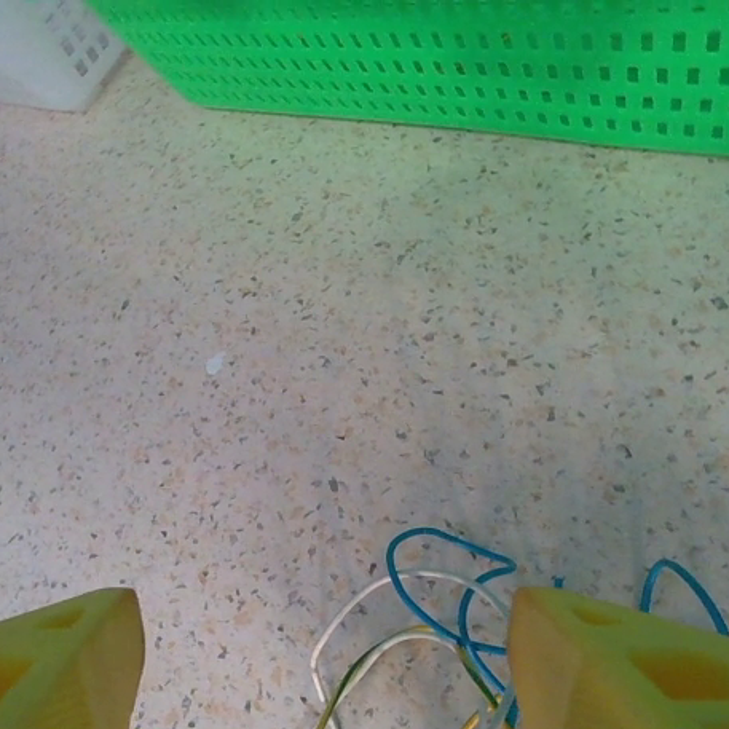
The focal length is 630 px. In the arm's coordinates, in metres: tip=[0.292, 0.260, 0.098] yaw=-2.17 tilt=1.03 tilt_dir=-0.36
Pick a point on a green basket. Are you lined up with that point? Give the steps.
Green basket: pixel (680, 75)
Going straight down, the gripper lands at: (447, 675)
Offset right in the picture ≈ 0.087 m
Offset up in the picture ≈ 0.135 m
Picture right, in the arm's axes = (cos(yaw), sin(yaw)) = (cos(-2.17), sin(-2.17)) = (-0.564, -0.826)
Picture up, in the arm's axes = (-sin(yaw), cos(yaw)) = (0.826, -0.564)
Move = offset right * picture right + offset up * picture up = 0.087 * (-0.564, -0.826) + 0.135 * (0.826, -0.564) = (0.062, -0.148) m
New position = tip + move = (0.292, 0.260) + (0.062, -0.148) = (0.354, 0.112) m
Length of the move = sqrt(0.062^2 + (-0.148)^2) = 0.160 m
Lined up (within 0.02 m)? 0.160 >= 0.02, so no
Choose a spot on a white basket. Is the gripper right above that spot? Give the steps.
White basket: pixel (45, 55)
Going straight down, the gripper lands at: (447, 675)
Offset right in the picture ≈ -0.165 m
Offset up in the picture ≈ 0.295 m
Picture right, in the arm's axes = (cos(yaw), sin(yaw)) = (cos(-2.17), sin(-2.17)) = (-0.564, -0.826)
Picture up, in the arm's axes = (-sin(yaw), cos(yaw)) = (0.826, -0.564)
Move = offset right * picture right + offset up * picture up = -0.165 * (-0.564, -0.826) + 0.295 * (0.826, -0.564) = (0.337, -0.030) m
New position = tip + move = (0.292, 0.260) + (0.337, -0.030) = (0.629, 0.230) m
Length of the move = sqrt(0.337^2 + (-0.030)^2) = 0.338 m
Lined up (within 0.02 m)? 0.338 >= 0.02, so no
